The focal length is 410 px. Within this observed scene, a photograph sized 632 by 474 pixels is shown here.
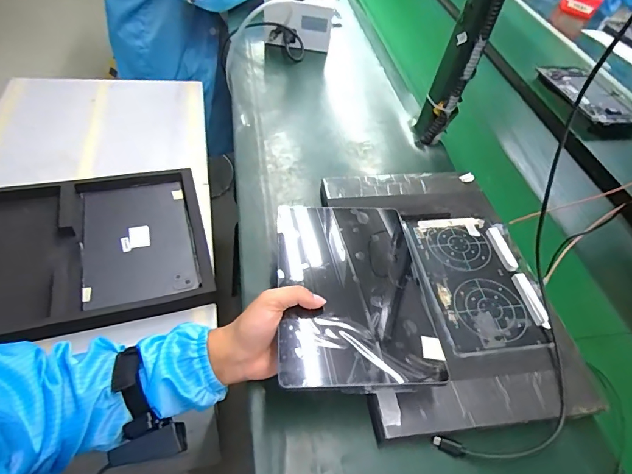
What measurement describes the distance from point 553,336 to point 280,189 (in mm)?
424

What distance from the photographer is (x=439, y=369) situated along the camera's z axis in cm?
40.0

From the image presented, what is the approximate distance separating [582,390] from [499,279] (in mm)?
153

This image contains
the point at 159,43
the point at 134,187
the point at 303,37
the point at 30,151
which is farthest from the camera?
the point at 159,43

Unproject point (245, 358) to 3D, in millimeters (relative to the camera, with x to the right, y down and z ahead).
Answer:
(-73, 125, 419)

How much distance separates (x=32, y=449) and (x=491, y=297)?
50.6 centimetres

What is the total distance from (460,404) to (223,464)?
797 millimetres

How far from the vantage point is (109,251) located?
65.7 centimetres

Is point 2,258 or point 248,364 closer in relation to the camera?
point 248,364

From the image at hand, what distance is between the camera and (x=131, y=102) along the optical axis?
983mm

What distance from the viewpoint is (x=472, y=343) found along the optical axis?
1.564ft

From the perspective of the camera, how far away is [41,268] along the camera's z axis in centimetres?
62.9

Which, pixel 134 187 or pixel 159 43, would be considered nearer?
pixel 134 187

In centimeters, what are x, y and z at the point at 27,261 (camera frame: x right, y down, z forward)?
(-45.1, 3.9, 63.6)

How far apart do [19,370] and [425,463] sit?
15.86 inches

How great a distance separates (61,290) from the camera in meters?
0.591

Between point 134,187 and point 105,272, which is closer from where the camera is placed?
point 105,272

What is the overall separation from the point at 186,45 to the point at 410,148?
778 mm

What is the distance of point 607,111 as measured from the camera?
92.3 centimetres

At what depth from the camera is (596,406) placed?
0.444 m

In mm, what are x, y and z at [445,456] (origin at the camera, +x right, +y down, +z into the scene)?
(136, 229, 425)

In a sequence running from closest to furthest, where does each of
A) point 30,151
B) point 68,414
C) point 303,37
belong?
point 68,414
point 30,151
point 303,37

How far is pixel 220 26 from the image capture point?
1.164 meters
